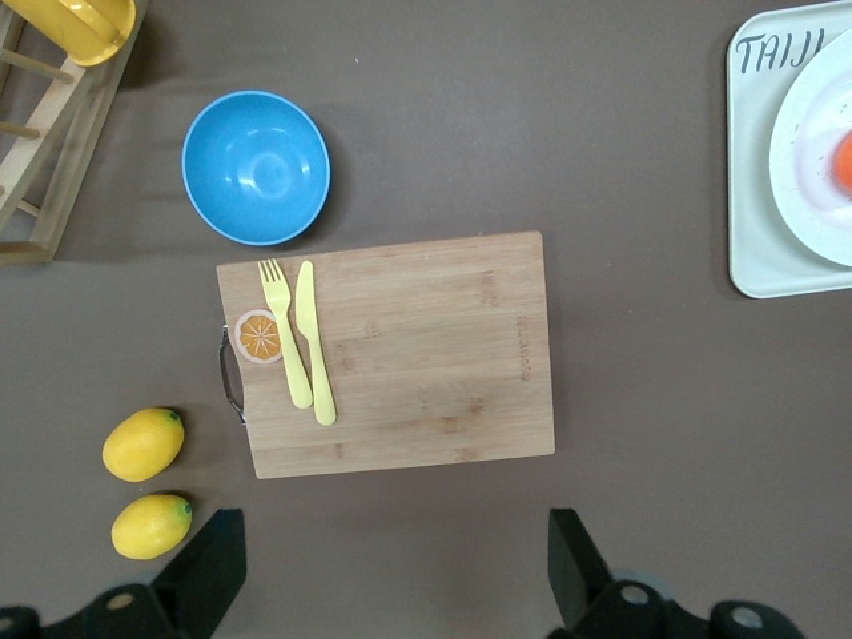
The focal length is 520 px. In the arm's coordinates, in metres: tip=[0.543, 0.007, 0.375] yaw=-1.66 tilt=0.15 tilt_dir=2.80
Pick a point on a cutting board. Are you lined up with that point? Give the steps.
Cutting board: at (433, 326)
Spot straight below the gripper: (433, 301)
Offset right in the image ≈ -0.002 m
Offset up in the image ≈ -0.026 m
Image right, in the arm's axes = (cos(yaw), sin(yaw)) = (cos(-1.66), sin(-1.66)) = (-0.089, -0.996)
Image up, in the arm's axes = (-sin(yaw), cos(yaw)) = (0.996, -0.089)
Move = offset right × image right + offset up × image up = -0.002 × (-0.089, -0.996) + (-0.026) × (0.996, -0.089) = (-0.026, 0.004) m
New position = tip + move = (0.543, 0.007) + (-0.026, 0.004) = (0.517, 0.011) m
Length of the move = √((-0.026)² + 0.004²) = 0.026 m
Lined up (within 0.02 m)? 0.026 ≥ 0.02, so no
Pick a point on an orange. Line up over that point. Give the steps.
Orange: at (256, 332)
Spot straight below the gripper: (433, 301)
Offset right in the image ≈ -0.184 m
Offset up in the image ≈ -0.028 m
Image right, in the arm's axes = (cos(yaw), sin(yaw)) = (cos(-1.66), sin(-1.66)) = (-0.089, -0.996)
Image up, in the arm's axes = (-sin(yaw), cos(yaw)) = (0.996, -0.089)
Move = offset right × image right + offset up × image up = -0.184 × (-0.089, -0.996) + (-0.028) × (0.996, -0.089) = (-0.012, 0.186) m
New position = tip + move = (0.543, 0.007) + (-0.012, 0.186) = (0.531, 0.193) m
Length of the move = √((-0.012)² + 0.186²) = 0.186 m
Already lined up (within 0.02 m)? 0.186 ≥ 0.02, so no
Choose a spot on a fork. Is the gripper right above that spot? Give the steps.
Fork: at (273, 280)
Spot straight below the gripper: (433, 301)
Offset right in the image ≈ -0.162 m
Offset up in the image ≈ 0.026 m
Image right, in the arm's axes = (cos(yaw), sin(yaw)) = (cos(-1.66), sin(-1.66)) = (-0.089, -0.996)
Image up, in the arm's axes = (-sin(yaw), cos(yaw)) = (0.996, -0.089)
Move = offset right × image right + offset up × image up = -0.162 × (-0.089, -0.996) + 0.026 × (0.996, -0.089) = (0.040, 0.159) m
New position = tip + move = (0.543, 0.007) + (0.040, 0.159) = (0.583, 0.166) m
Length of the move = √(0.040² + 0.159²) = 0.164 m
Lined up (within 0.02 m)? 0.164 ≥ 0.02, so no
